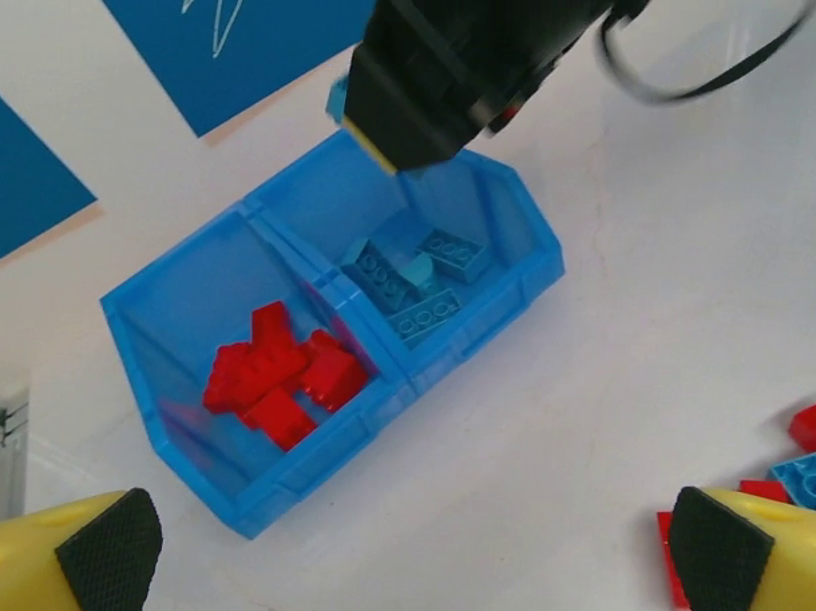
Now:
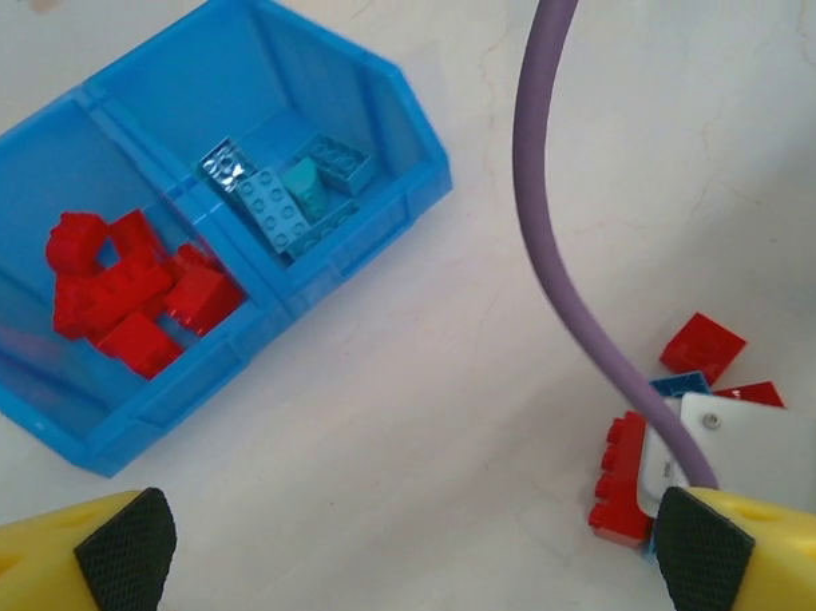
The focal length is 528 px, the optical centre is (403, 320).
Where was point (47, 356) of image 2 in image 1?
[202, 426]
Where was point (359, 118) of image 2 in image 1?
[474, 214]
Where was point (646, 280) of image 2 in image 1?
[775, 356]
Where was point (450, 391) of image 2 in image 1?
[571, 467]
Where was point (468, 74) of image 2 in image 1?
[572, 170]
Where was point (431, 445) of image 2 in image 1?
[554, 522]
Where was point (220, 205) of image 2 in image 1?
[358, 292]
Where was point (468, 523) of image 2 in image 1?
[598, 605]
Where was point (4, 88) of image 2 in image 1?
[179, 207]
